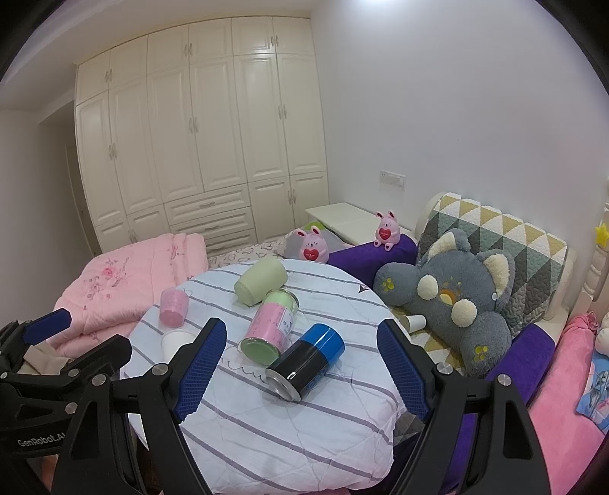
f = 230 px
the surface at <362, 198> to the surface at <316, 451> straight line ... 179 centimetres
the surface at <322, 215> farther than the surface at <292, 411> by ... 148 centimetres
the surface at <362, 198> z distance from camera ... 178 centimetres
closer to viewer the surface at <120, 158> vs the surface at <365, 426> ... The surface at <365, 426>
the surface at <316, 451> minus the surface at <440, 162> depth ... -75 centimetres
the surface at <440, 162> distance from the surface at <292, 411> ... 123 centimetres
